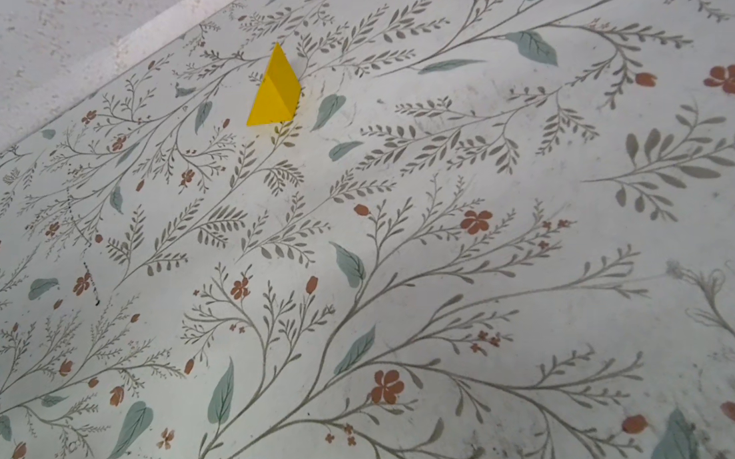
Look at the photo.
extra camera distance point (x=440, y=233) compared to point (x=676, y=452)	70 mm.
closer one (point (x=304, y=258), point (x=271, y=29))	Point (x=304, y=258).
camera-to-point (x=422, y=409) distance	200 mm.
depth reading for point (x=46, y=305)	306 mm.
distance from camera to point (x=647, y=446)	174 mm.
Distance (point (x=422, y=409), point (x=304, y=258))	102 mm.
